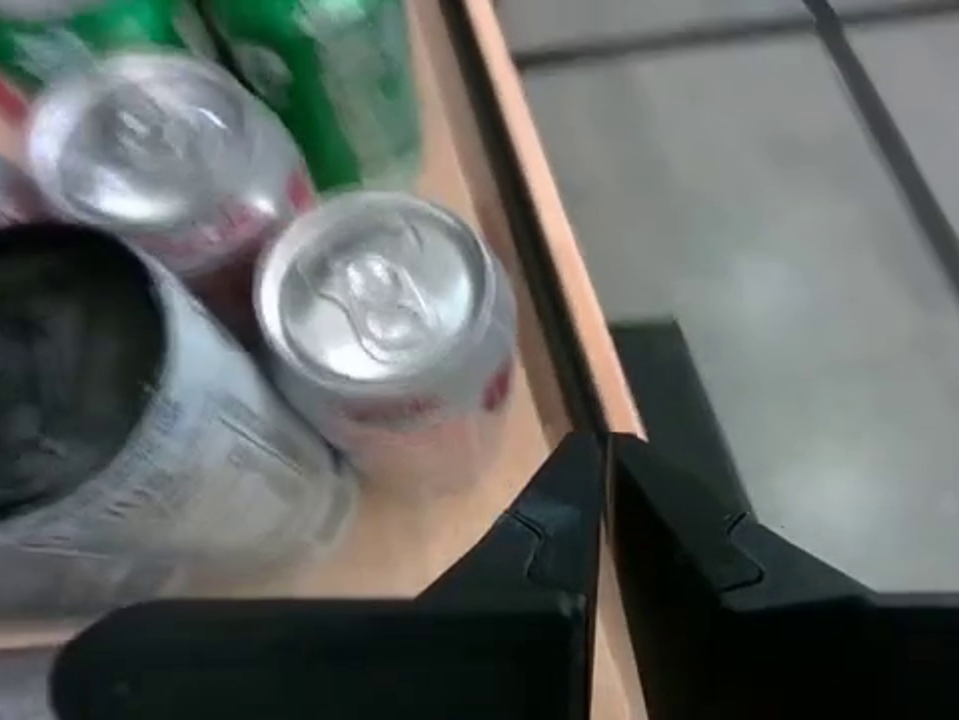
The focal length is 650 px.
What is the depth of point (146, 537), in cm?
12.3
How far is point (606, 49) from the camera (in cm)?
168.9
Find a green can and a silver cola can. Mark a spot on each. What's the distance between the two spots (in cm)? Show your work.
Green can: at (320, 51), depth ~ 20.5 cm
Silver cola can: at (386, 307), depth ~ 15.4 cm
Gap across the image ~ 9.2 cm
Depth gap = 20.5 - 15.4 = 5.1 cm
Straight-line distance = sqrt(gap across the image**2 + depth gap**2) = sqrt(9.2**2 + 5.1**2) = 10.5 cm
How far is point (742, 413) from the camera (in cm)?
134.7
